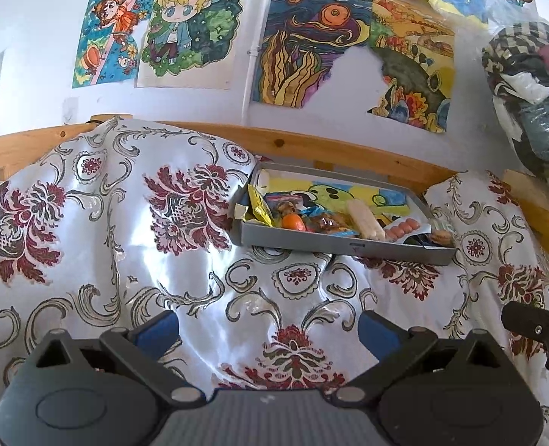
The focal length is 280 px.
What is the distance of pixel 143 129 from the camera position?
1.485 feet

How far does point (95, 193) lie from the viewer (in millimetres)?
343

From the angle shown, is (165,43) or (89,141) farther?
(165,43)

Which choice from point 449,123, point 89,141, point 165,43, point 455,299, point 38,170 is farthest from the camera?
point 449,123

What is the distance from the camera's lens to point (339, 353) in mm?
286

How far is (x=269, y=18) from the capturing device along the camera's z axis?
0.567m

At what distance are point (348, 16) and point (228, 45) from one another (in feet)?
1.036

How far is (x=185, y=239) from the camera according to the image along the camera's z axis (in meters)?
0.361

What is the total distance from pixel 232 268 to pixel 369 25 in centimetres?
67.5

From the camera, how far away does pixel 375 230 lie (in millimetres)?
405

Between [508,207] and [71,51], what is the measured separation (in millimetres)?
1199

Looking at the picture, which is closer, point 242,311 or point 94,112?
point 242,311

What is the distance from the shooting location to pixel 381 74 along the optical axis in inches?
23.99

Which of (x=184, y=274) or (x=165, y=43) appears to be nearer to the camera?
(x=184, y=274)

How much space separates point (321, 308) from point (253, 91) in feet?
1.765

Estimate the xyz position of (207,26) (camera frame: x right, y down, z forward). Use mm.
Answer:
(-165, -504, 573)

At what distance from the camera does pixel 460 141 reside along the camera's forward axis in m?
0.652

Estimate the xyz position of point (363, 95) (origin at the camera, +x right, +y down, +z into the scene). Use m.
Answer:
(0.222, -0.324, 0.632)

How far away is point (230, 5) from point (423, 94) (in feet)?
1.800

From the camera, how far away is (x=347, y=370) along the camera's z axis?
265mm

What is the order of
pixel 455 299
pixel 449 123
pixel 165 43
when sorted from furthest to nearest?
pixel 449 123 > pixel 165 43 > pixel 455 299

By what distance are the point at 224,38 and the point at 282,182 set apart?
1.321 ft

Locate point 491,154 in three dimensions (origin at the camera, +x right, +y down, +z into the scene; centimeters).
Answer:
(66.5, -22.6, 65.3)
